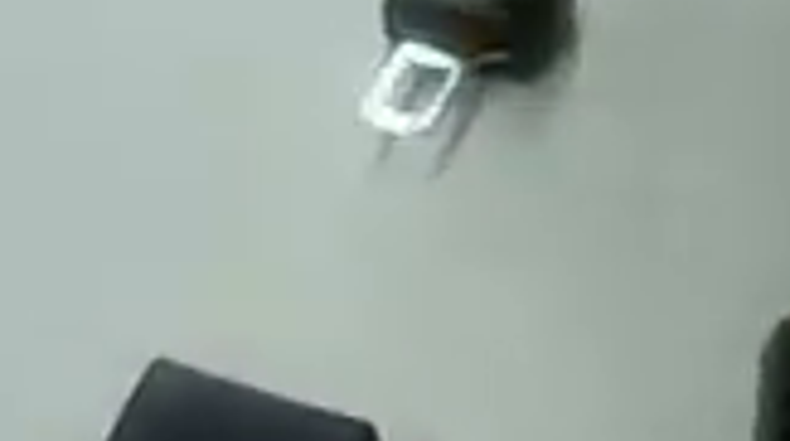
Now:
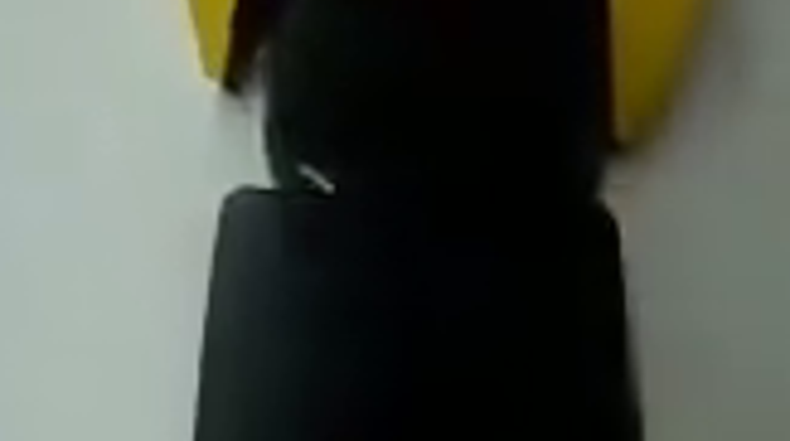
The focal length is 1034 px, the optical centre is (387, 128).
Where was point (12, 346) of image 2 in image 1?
[19, 425]
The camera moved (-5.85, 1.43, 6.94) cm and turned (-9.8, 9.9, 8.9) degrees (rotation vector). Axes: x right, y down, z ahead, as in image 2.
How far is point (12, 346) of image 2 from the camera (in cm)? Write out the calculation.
Match in image 1: (19, 425)
Lens distortion: too large to triangulate
Depth ~ 14.7 cm
